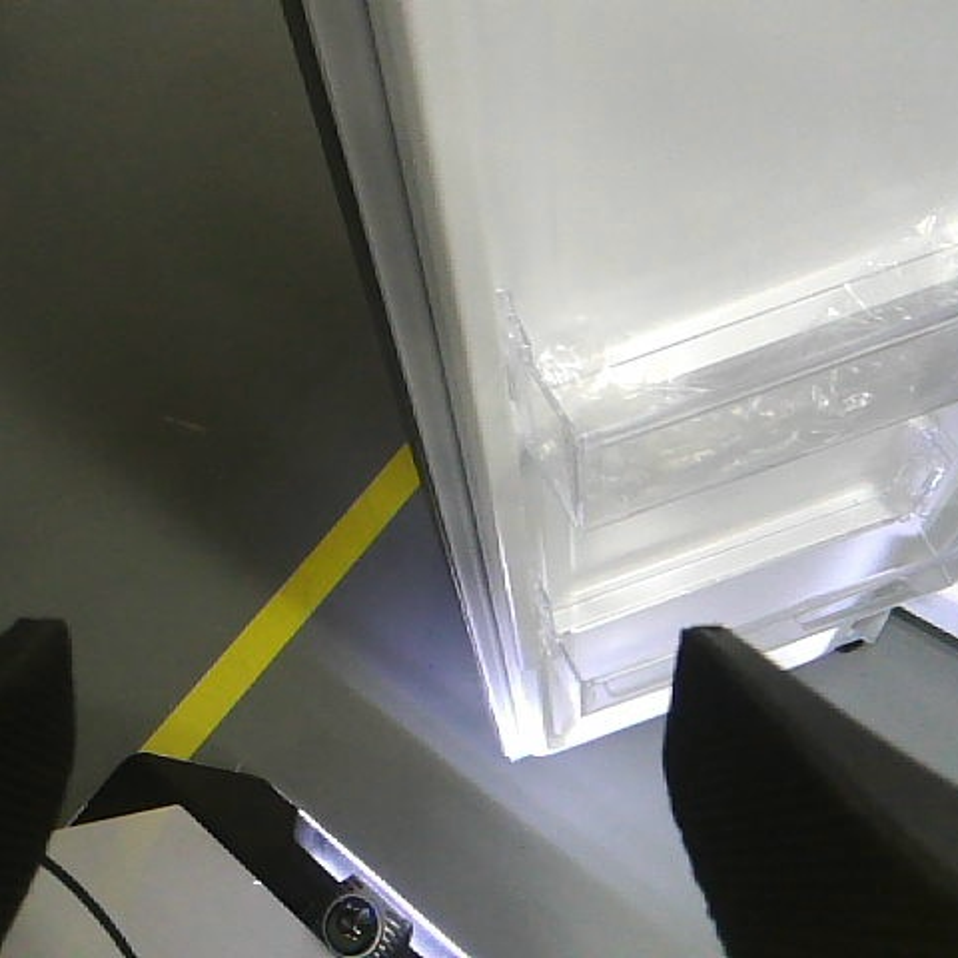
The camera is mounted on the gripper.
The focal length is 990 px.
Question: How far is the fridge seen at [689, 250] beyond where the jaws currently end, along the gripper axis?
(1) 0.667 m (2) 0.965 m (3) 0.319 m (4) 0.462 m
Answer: 3

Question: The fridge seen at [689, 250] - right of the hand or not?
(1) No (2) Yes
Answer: 2

